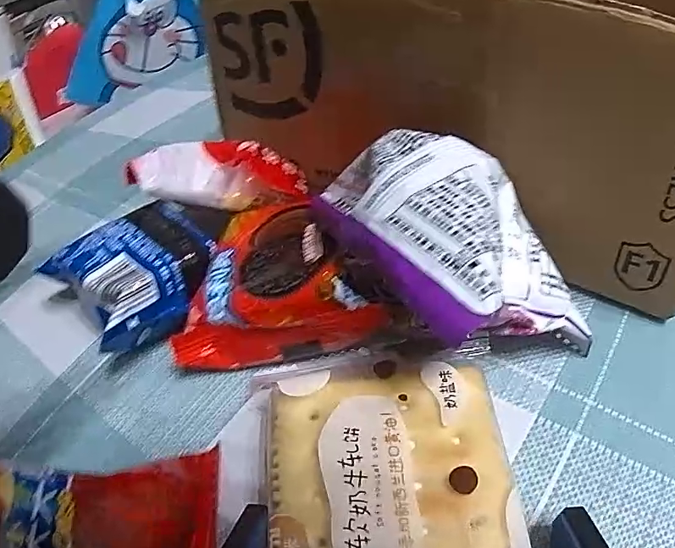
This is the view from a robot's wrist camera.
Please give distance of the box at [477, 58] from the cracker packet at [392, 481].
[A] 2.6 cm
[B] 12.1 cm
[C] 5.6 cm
B
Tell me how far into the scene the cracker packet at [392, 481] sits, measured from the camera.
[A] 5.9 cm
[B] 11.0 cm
B
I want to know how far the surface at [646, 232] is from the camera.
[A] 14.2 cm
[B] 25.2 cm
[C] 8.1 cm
A
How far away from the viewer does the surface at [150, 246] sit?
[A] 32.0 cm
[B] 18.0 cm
B
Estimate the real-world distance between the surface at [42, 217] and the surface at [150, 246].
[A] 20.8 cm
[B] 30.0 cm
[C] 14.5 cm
C
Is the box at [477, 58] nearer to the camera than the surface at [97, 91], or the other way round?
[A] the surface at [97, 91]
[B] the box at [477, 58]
B
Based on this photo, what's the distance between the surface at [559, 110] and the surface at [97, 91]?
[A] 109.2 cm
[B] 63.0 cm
B
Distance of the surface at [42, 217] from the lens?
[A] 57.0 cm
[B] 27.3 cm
B
